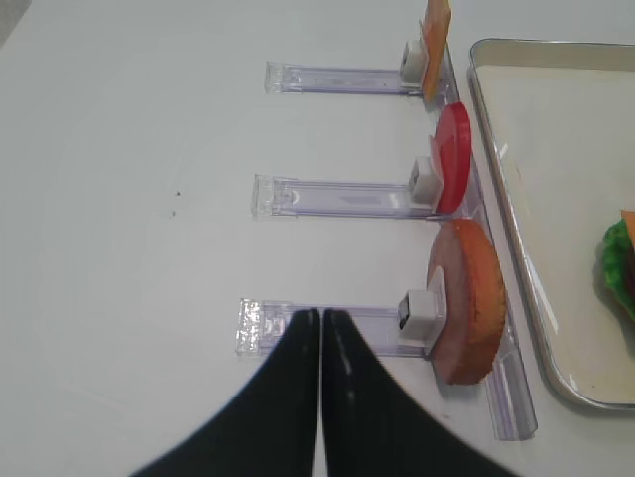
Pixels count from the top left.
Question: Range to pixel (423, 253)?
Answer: 36.2 cm

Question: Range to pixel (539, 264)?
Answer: 35.3 cm

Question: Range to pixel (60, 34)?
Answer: 53.2 cm

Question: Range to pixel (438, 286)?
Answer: 29.5 cm

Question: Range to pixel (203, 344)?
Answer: 32.5 cm

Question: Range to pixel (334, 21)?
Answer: 55.0 cm

